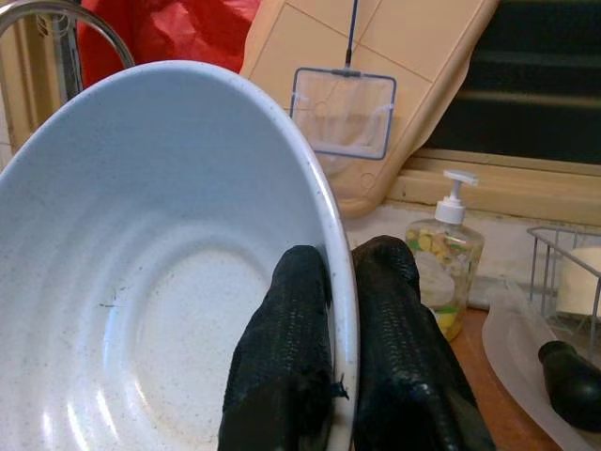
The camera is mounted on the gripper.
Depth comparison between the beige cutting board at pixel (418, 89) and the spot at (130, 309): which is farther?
beige cutting board at pixel (418, 89)
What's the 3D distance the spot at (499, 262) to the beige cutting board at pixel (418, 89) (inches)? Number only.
10
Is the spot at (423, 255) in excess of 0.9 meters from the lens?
no
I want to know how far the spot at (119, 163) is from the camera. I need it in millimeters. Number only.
148
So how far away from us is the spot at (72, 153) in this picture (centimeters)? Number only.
14
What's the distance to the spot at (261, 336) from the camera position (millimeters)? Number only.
63
